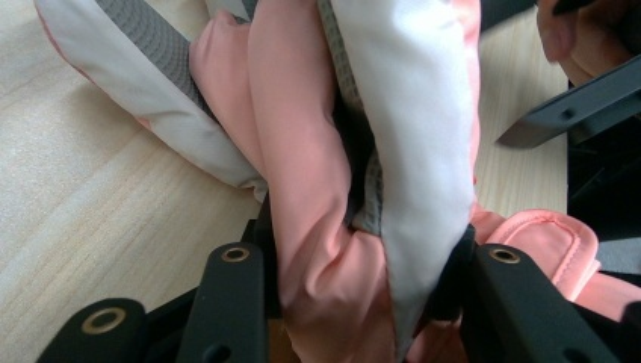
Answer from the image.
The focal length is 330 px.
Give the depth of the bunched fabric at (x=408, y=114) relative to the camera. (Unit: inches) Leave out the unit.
2.4

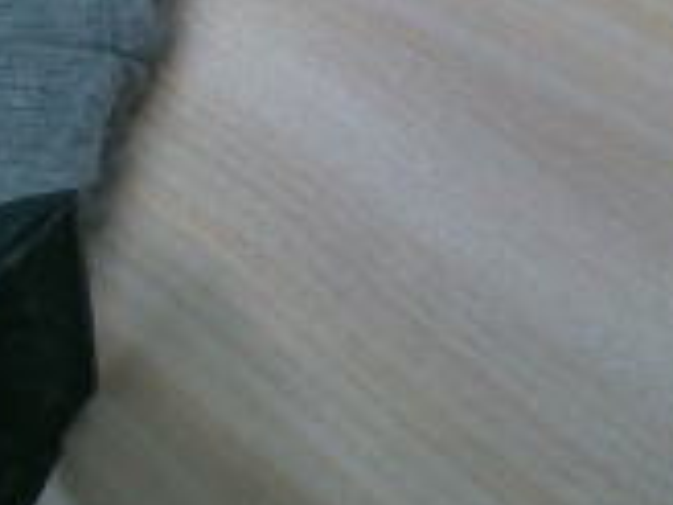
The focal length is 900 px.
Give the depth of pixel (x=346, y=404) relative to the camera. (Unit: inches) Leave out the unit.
4.0

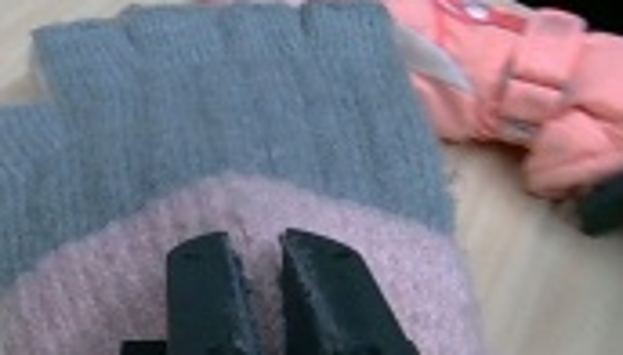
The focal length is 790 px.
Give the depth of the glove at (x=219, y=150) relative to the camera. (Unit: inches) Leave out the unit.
5.8

